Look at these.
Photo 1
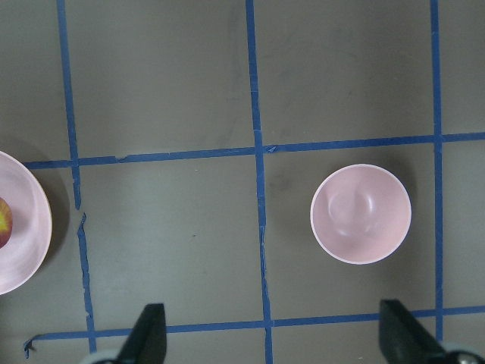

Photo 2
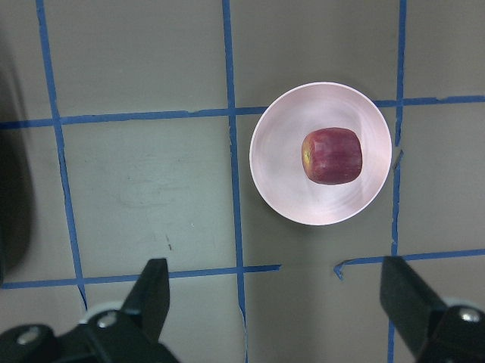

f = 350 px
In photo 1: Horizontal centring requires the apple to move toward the right.
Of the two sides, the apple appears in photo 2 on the right.
